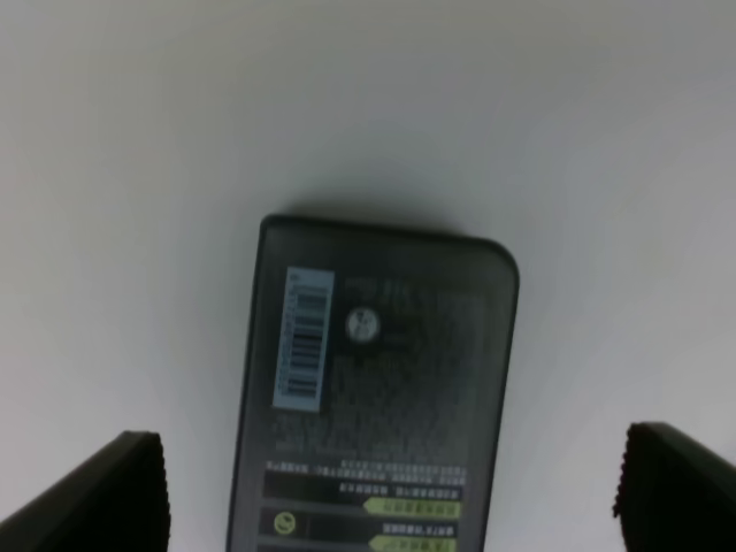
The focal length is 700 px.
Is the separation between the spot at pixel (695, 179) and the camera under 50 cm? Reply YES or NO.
YES

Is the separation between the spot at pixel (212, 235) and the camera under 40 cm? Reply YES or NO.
YES

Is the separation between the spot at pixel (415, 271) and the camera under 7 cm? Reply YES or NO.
NO

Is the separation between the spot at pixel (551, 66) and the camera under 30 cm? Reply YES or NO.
YES

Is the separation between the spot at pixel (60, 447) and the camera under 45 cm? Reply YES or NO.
YES

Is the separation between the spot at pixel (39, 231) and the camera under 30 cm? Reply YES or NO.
YES

